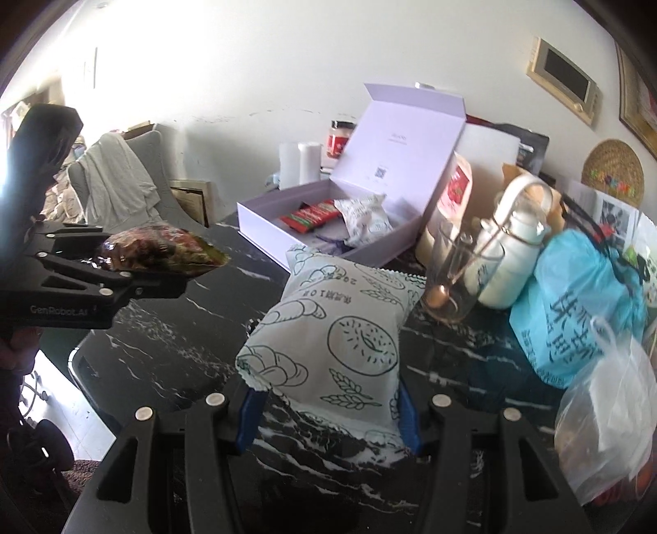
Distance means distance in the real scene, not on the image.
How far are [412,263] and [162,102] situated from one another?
1.24 meters

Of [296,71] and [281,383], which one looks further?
[296,71]

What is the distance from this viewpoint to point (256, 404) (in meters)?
0.08

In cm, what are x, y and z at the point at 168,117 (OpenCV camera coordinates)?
(-71.3, -74.9, 78.2)

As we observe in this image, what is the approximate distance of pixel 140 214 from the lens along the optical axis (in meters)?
0.74

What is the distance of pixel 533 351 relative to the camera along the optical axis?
24.1 cm

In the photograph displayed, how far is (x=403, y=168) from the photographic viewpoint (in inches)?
16.74

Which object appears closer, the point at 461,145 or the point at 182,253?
the point at 182,253

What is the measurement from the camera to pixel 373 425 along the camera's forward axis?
0.271 ft

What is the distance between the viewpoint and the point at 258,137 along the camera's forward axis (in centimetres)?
74.0

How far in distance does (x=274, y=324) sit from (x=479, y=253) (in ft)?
0.94

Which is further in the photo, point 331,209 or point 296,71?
point 296,71

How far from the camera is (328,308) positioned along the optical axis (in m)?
0.10

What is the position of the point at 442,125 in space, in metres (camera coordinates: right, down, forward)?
(0.223, -0.307, 0.379)

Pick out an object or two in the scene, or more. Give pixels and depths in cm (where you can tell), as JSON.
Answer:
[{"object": "cereal packet", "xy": [159, 246], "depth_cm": 14.0}, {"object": "white bread packet", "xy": [337, 328], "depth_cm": 9.2}, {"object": "clear plastic bag", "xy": [607, 415]}]

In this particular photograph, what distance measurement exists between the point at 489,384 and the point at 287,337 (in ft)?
0.88

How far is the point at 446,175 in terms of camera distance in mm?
386

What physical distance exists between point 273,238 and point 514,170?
1.365 feet
